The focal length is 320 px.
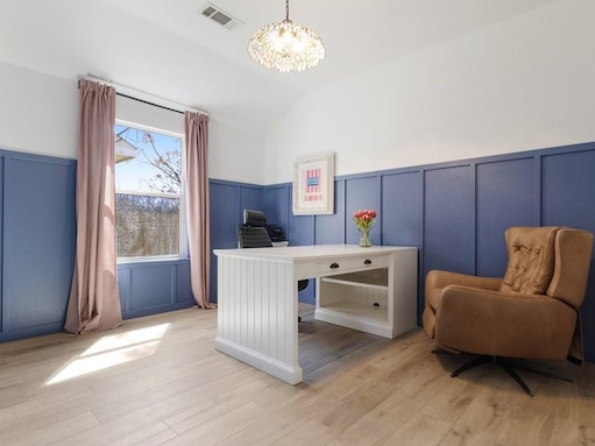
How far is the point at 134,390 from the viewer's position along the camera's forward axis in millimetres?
2024

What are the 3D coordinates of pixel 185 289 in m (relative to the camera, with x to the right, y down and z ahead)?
(-1.38, 0.82, 4.05)

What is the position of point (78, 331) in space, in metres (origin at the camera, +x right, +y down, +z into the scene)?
(-2.05, 1.02, 3.09)

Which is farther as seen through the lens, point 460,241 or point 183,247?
point 183,247

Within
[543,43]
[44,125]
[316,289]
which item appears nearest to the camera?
[543,43]

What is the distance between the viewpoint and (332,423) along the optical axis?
5.41ft

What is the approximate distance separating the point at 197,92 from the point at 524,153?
11.4ft

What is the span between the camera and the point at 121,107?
3574 millimetres

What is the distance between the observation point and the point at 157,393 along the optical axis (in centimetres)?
199

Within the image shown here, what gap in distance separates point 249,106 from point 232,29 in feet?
4.26

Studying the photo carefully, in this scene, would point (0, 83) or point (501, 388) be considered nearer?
point (501, 388)

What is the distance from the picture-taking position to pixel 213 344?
2.81m

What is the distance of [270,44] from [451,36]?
1.95 meters

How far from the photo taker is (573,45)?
248 cm

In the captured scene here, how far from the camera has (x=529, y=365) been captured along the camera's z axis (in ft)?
7.60

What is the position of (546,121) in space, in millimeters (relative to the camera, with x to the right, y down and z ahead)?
(2038, -827, 2598)

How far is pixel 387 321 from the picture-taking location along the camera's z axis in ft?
9.96

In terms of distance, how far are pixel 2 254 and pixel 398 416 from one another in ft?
11.1

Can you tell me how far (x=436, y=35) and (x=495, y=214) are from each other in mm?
1790

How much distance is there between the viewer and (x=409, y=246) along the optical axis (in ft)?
11.2

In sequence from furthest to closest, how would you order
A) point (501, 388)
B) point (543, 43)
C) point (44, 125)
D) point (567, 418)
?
point (44, 125) > point (543, 43) > point (501, 388) > point (567, 418)

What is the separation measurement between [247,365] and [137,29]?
3.10 metres

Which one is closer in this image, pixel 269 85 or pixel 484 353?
pixel 484 353
